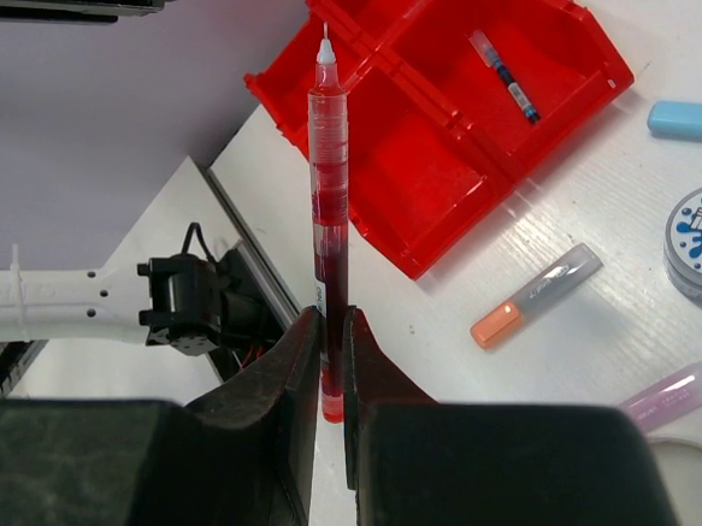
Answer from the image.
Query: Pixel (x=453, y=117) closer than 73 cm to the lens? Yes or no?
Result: Yes
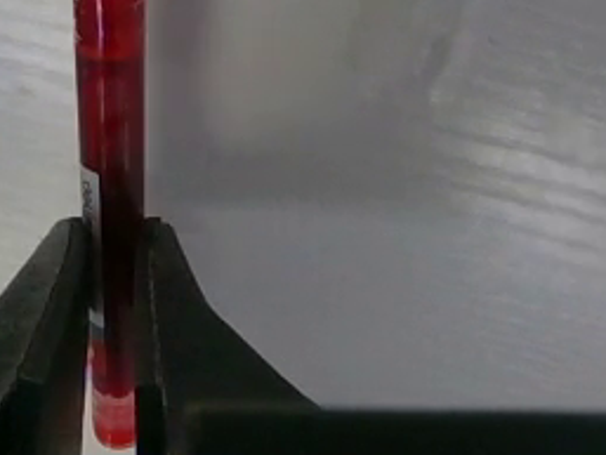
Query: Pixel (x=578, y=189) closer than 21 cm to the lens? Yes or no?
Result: Yes
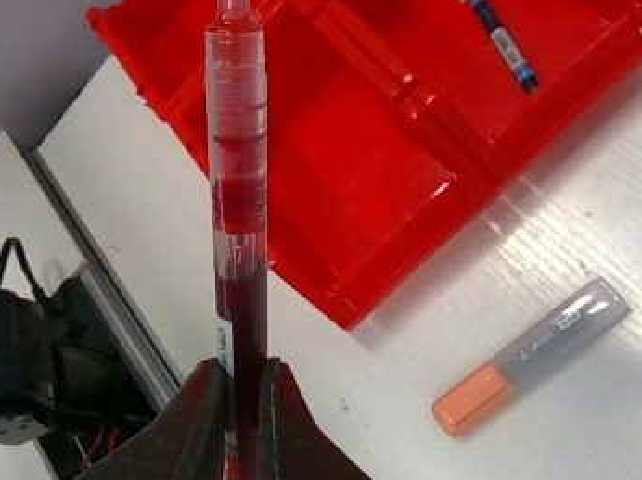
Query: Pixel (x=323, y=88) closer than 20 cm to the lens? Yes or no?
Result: No
